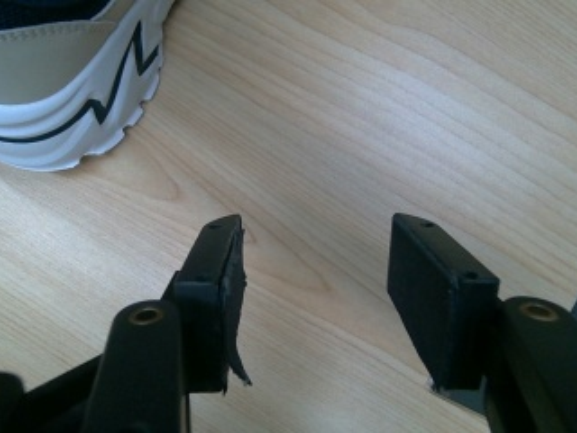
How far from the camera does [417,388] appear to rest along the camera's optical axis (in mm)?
177

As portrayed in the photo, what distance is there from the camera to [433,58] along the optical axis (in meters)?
0.187

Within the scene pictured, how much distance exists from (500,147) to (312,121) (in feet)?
0.295

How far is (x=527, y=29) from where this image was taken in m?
0.191

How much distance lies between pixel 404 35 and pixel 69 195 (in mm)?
173

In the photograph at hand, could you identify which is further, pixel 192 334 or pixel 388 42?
pixel 388 42

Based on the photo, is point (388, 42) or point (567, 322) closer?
point (567, 322)

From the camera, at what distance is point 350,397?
0.575 ft

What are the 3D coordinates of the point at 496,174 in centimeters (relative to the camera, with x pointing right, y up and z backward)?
(9.8, 2.0, -18.5)

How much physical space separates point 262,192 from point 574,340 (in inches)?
5.26

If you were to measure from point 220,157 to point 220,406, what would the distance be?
11.1cm

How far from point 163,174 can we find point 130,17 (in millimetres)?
64

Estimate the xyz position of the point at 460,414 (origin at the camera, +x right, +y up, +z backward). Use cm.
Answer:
(7.8, -9.0, -17.7)

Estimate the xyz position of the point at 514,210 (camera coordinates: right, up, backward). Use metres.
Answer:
(0.107, 0.003, -0.185)

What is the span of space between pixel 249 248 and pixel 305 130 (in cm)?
6.0

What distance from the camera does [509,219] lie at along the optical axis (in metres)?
0.184

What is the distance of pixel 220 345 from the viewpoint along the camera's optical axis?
0.076 metres

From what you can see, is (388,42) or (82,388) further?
(388,42)

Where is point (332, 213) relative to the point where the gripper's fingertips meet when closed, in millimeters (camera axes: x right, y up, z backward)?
(13, 10, -68)

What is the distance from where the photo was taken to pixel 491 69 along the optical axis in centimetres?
18.8

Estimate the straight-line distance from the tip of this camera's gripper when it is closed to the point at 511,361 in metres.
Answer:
0.058

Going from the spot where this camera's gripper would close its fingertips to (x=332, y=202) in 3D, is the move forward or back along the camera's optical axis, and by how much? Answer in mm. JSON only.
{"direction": "forward", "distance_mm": 68}

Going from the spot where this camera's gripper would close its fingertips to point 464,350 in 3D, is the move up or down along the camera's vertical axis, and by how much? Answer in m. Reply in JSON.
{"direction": "down", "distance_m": 0.018}

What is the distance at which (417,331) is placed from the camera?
3.51 inches

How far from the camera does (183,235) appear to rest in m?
0.176
